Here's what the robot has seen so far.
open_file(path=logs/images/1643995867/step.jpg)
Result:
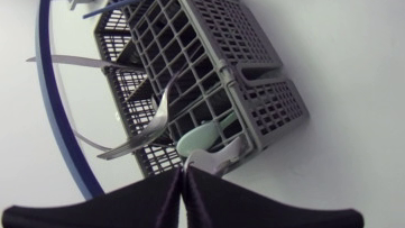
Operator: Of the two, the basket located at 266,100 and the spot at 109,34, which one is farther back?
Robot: spot at 109,34
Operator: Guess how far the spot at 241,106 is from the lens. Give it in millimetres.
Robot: 157
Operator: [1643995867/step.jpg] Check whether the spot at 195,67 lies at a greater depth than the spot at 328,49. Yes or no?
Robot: no
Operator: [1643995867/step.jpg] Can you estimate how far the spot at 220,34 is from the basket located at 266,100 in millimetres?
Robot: 60
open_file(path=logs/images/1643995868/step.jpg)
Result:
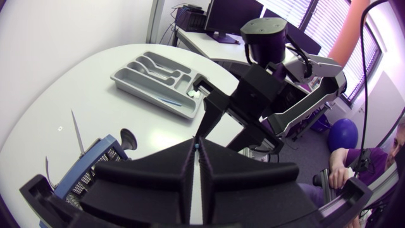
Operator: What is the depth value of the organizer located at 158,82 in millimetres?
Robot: 534
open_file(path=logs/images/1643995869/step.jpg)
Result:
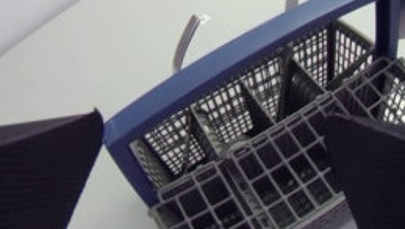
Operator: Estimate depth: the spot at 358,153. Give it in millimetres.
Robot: 87
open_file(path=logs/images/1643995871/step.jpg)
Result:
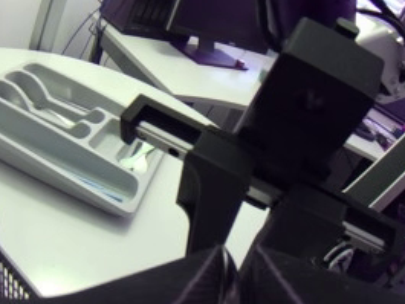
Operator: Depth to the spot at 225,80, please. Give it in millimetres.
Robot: 1327
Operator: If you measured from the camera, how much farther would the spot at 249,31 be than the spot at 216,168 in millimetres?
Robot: 1306
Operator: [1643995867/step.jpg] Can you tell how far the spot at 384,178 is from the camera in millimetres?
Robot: 202
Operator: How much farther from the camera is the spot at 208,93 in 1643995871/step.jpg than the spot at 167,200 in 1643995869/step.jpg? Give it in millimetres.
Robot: 875
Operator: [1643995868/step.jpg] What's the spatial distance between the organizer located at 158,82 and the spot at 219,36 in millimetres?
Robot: 1087
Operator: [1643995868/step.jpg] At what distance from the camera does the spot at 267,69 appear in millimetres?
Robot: 164
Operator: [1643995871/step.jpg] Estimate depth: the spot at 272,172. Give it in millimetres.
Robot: 159
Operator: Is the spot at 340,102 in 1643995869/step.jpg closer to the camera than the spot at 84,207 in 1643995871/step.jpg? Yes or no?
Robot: yes
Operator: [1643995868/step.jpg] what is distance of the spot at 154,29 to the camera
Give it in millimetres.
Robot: 829
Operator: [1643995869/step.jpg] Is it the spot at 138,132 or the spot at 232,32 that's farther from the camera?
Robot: spot at 232,32
